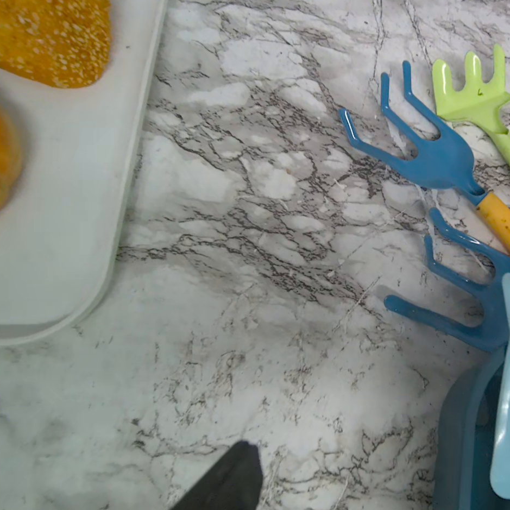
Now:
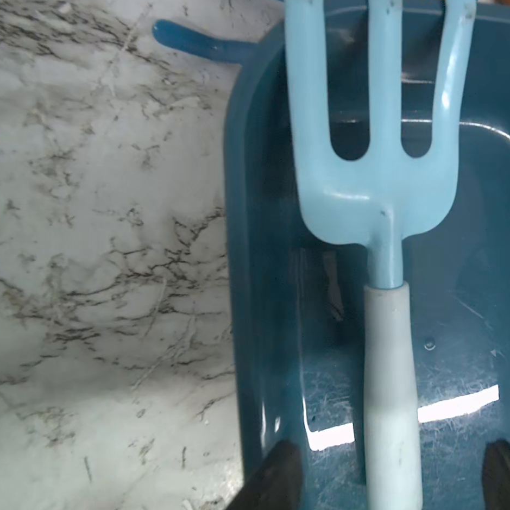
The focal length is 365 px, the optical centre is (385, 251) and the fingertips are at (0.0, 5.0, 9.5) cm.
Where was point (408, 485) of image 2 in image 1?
out of view
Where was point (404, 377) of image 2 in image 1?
out of view
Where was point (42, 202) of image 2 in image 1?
[283, 403]
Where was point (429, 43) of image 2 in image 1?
out of view
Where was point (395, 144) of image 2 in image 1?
out of view
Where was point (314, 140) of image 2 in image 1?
[508, 423]
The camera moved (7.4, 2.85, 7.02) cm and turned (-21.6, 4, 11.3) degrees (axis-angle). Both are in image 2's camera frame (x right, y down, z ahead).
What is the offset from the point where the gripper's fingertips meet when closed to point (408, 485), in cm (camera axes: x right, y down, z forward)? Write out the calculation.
Same point in image 1: out of view, so can't triangulate
Estimated depth ≈ 13.3 cm
Right of the camera ≈ 0.8 cm
Down from the camera ≈ 8.0 cm
From the fingertips = (right, down, depth) − fingertips = (0.8, 8.0, 13.3) − (0.0, 5.0, 9.5) = (0.8, 3.0, 3.8) cm
Would closing now pinch that exact spot? no
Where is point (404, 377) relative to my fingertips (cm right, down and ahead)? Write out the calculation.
Same point in image 1: out of view, so can't triangulate
Estimated depth ≈ 13.1 cm
Right of the camera ≈ 0.7 cm
Down from the camera ≈ 4.2 cm
From the fingertips = (right, down, depth) − fingertips = (0.7, 4.2, 13.1) − (0.0, 5.0, 9.5) = (0.7, -0.8, 3.6) cm
Would closing now pinch that exact spot? no
